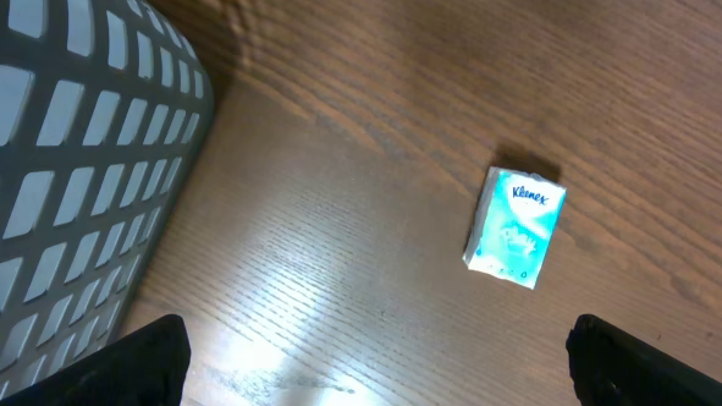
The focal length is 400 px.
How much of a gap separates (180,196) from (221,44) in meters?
0.12

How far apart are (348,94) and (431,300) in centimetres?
17.1

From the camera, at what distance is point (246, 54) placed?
0.985 feet

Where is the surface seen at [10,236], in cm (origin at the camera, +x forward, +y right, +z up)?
(14.5, -12.6, -1.2)

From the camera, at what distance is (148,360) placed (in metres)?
0.09

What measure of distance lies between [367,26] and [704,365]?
37.1cm

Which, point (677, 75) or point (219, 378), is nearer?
point (677, 75)

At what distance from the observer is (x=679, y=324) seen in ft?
0.98

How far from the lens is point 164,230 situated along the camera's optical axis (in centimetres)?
32.0

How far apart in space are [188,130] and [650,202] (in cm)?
33.5

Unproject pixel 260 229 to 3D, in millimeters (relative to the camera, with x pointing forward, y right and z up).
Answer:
(315, -78, -21)

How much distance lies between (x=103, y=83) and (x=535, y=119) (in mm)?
267

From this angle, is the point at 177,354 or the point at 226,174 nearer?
the point at 177,354

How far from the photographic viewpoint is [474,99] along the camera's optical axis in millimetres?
292

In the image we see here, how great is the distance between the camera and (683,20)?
275 millimetres

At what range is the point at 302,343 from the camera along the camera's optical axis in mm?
323

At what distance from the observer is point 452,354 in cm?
31.5

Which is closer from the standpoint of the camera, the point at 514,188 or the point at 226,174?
the point at 514,188

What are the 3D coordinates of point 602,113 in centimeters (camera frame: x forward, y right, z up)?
(28.6, 18.0, 6.7)

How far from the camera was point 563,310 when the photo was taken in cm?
30.5

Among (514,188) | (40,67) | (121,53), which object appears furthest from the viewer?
(514,188)

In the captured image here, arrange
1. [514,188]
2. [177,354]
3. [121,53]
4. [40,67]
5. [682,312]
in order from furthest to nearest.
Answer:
[682,312] → [514,188] → [121,53] → [40,67] → [177,354]

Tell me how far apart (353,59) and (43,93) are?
204 mm
